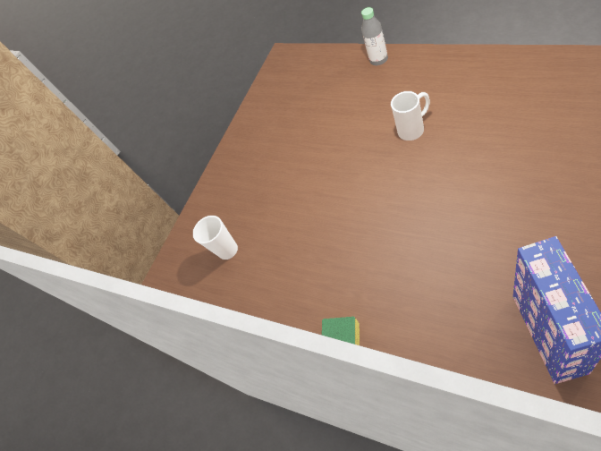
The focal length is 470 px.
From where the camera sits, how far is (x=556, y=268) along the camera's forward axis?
2.264ft

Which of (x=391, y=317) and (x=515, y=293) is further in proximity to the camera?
(x=391, y=317)

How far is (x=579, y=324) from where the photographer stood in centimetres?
64.1

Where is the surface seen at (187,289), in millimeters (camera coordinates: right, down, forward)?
(-270, 153, 1156)

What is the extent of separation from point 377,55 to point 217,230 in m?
0.66

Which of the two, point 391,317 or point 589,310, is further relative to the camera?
point 391,317

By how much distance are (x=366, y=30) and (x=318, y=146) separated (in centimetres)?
33.5

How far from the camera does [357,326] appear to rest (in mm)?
943

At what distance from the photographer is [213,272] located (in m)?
1.16

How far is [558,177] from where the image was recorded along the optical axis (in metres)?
0.98

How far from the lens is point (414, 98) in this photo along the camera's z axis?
3.668ft

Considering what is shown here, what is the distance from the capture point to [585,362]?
70.4cm

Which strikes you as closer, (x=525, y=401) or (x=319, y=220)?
(x=525, y=401)

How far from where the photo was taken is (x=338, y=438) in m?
1.59

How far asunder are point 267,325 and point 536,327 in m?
0.49

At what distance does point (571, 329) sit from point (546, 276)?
0.282 ft

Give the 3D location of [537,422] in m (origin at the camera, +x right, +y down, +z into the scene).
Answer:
(0.227, 0.190, 0.441)
